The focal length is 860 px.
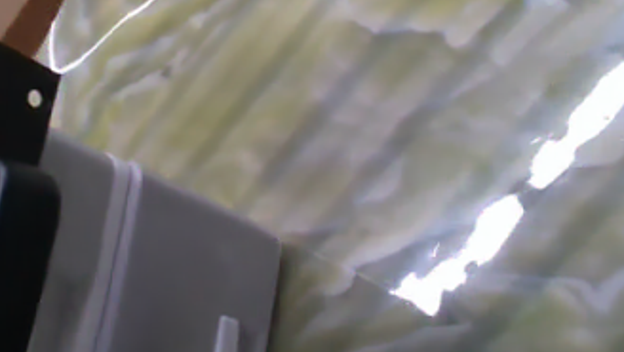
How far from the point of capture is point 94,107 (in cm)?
45.9

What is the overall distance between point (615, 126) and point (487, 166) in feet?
0.15

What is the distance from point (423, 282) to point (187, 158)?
0.14 m

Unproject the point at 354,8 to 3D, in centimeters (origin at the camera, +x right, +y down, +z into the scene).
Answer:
(1.9, -7.4, 38.5)

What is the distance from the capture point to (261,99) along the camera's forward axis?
1.303 ft

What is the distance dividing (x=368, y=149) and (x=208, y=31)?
0.400 feet

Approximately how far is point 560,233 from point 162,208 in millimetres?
137

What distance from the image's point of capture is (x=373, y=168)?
35.2 centimetres

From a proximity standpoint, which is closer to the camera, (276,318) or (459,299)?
(459,299)

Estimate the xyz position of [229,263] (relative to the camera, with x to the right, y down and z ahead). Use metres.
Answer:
(-0.031, 0.033, 0.317)

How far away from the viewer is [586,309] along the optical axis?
0.950ft

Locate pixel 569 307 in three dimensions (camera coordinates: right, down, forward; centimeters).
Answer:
(8.6, 4.4, 29.3)

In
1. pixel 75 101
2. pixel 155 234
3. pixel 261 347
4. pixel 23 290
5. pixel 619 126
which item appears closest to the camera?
pixel 23 290

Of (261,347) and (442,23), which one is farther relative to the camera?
(442,23)

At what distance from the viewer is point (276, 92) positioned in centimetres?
39.4

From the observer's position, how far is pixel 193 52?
1.416 feet

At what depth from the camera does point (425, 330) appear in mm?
317

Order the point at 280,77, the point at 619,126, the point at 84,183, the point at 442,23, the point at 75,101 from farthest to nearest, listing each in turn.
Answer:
the point at 75,101 → the point at 280,77 → the point at 442,23 → the point at 619,126 → the point at 84,183

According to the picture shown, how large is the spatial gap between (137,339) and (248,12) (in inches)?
7.84

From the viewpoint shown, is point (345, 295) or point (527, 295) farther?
point (345, 295)

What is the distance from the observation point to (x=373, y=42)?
1.224 feet

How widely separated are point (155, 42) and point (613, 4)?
0.752 ft

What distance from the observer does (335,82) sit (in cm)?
37.7
